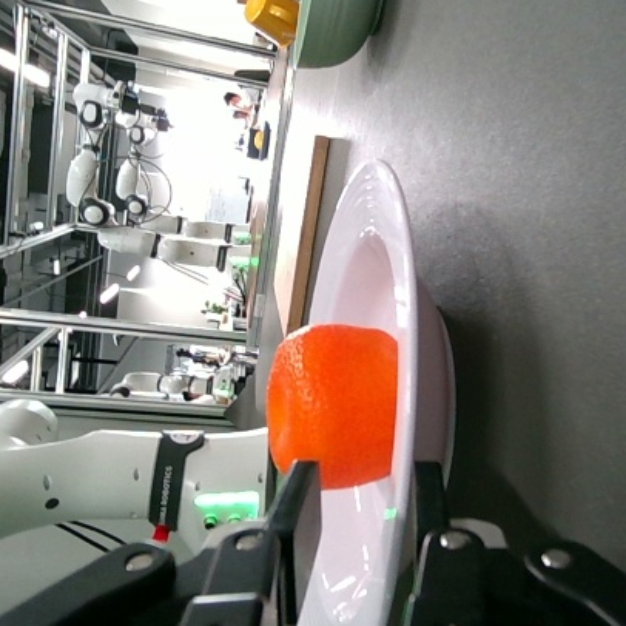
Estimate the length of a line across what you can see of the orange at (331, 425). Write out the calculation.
Physical size: about 5.7 cm
Edges: (330, 489), (334, 324)
Size in the image = sqrt((334 - 330)^2 + (489 - 324)^2) = 165 px
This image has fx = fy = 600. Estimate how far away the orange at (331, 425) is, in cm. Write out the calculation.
Distance from the camera = focal length * physical size / size in the image = 600 * 5.7 / 165 = 20.7 cm
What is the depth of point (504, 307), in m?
0.192
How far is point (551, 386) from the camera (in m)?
0.160
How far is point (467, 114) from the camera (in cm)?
24.4
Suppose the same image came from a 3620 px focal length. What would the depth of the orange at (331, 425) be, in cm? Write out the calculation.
Distance from the camera = focal length * physical size / size in the image = 3620 * 5.7 / 165 = 125.1 cm
